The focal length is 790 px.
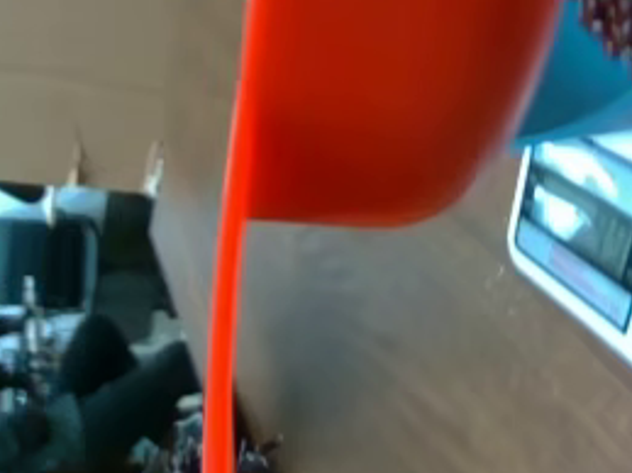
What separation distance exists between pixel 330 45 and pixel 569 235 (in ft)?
0.76

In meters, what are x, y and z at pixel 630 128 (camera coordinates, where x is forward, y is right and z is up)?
(0.179, 0.068, 0.024)

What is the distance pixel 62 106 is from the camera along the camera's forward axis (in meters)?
0.97

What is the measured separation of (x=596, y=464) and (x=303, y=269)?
29.6 centimetres

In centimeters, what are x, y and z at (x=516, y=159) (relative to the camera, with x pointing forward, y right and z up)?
(35.6, 8.7, 3.4)

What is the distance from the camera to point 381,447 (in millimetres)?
453

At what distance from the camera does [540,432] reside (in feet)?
1.09

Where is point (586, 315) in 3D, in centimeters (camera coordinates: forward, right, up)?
(29.2, 9.5, -2.8)

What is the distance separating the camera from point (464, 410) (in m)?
0.38

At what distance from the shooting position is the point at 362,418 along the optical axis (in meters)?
0.47

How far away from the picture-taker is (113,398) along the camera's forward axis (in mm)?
2102

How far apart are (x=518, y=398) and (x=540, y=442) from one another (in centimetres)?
2.1

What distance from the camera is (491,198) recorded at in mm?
372

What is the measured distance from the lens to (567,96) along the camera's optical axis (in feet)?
0.76

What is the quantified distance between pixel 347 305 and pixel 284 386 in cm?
11.9

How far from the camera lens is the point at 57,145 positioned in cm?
99.8

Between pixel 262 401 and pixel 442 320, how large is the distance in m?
0.27
